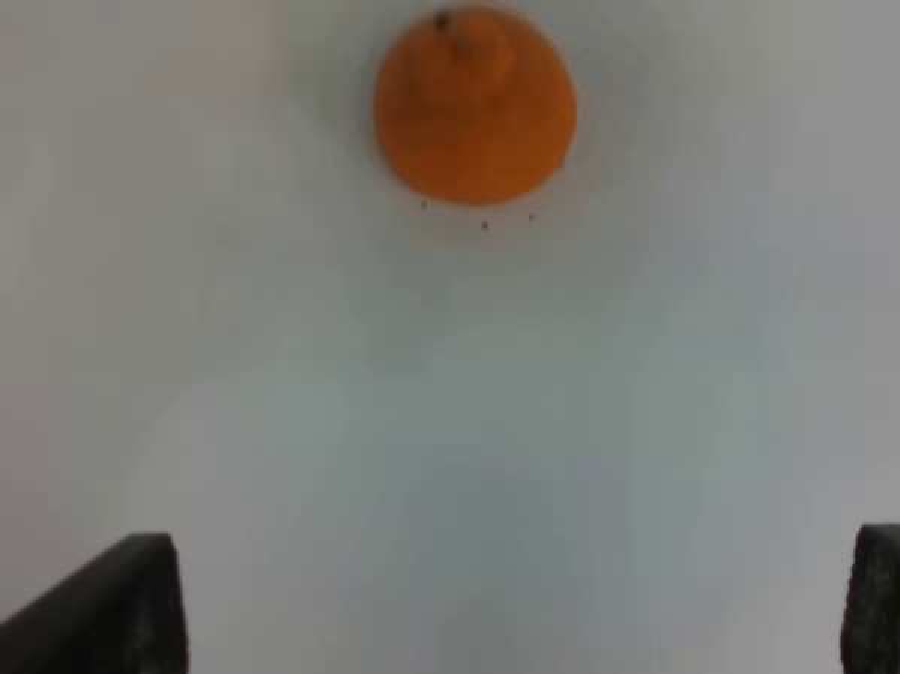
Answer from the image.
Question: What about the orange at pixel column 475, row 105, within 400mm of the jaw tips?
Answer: yep

